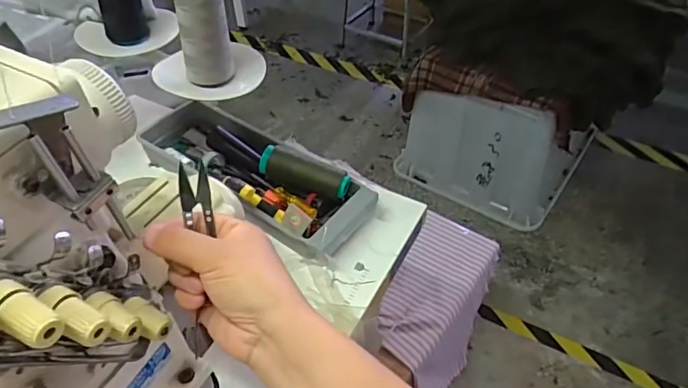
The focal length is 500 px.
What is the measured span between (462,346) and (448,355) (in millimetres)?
38

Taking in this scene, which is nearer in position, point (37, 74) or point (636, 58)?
point (37, 74)

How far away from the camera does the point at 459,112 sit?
1482 millimetres

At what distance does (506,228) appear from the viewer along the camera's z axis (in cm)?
156.0

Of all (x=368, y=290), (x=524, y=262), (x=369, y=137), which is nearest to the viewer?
(x=368, y=290)

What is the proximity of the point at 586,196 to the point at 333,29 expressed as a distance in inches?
50.56

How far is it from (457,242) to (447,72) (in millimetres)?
574

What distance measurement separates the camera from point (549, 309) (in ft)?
4.411

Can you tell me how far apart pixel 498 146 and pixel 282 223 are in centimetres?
101.1

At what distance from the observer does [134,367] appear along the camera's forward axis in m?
0.421

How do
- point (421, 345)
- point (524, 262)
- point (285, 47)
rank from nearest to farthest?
1. point (421, 345)
2. point (524, 262)
3. point (285, 47)

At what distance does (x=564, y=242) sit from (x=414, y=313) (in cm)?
79.2

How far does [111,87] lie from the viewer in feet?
1.062

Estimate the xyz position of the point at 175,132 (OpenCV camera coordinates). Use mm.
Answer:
(-248, -91, 742)

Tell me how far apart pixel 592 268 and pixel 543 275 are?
13.7 cm

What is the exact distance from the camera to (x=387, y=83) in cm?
208.2

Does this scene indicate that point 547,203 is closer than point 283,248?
No

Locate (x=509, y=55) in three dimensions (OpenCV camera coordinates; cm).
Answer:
(44.3, -37.1, 135.2)

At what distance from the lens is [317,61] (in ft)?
7.211

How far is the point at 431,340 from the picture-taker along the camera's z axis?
2.952ft

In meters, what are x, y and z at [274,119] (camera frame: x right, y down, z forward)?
(-0.269, -0.287, 1.951)

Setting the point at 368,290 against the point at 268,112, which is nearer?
the point at 368,290

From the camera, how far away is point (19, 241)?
0.951 ft
